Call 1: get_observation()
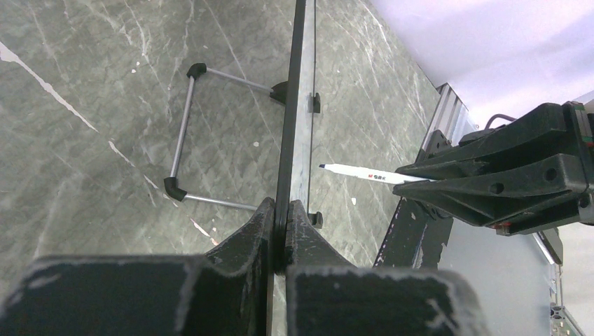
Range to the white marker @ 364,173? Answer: 25.6 cm
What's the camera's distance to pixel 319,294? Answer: 3.2 cm
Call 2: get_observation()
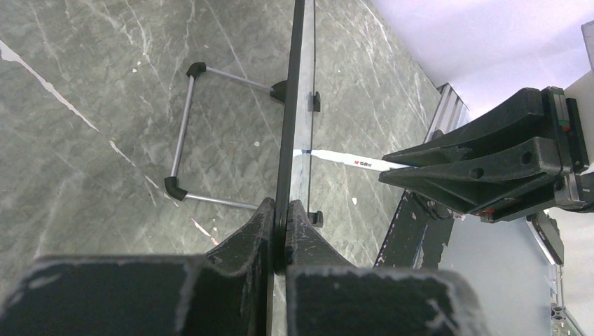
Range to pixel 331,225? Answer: 38.2 cm
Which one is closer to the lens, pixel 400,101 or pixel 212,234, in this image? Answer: pixel 212,234
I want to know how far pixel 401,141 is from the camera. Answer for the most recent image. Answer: 53.7 cm
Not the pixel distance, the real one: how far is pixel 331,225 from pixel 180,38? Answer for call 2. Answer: 28.4 cm
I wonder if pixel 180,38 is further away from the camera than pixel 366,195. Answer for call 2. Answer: no
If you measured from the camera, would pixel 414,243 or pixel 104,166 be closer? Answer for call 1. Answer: pixel 104,166
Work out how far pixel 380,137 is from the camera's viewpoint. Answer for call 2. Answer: 50.3 cm
